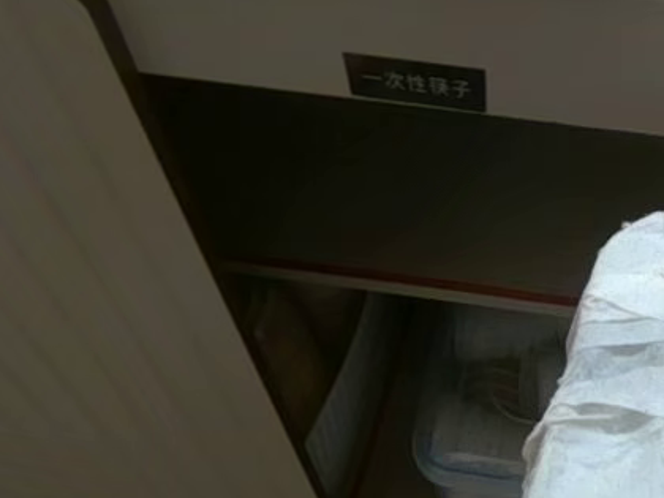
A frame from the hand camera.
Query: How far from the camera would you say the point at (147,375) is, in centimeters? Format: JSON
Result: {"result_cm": 81.2}
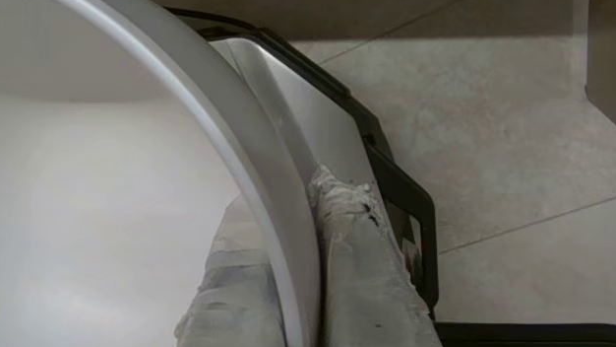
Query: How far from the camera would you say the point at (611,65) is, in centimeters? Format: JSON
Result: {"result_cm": 73.3}
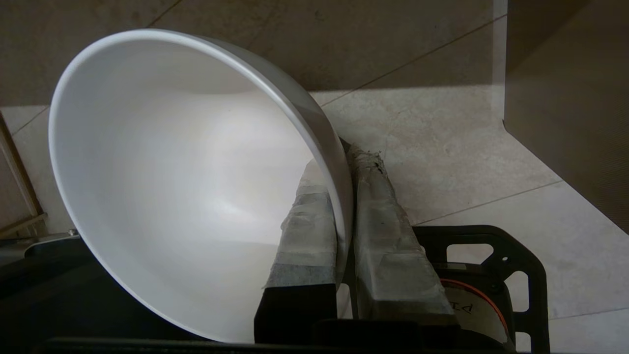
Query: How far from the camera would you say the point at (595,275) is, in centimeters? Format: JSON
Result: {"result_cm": 68.1}
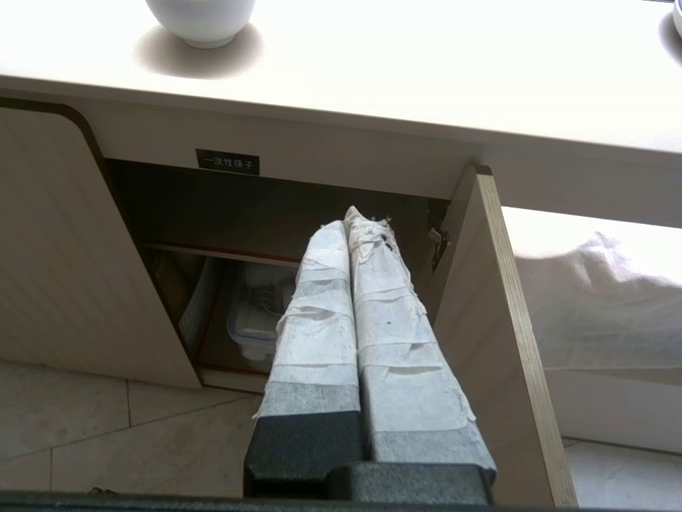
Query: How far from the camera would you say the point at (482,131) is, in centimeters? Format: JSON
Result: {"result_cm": 40.5}
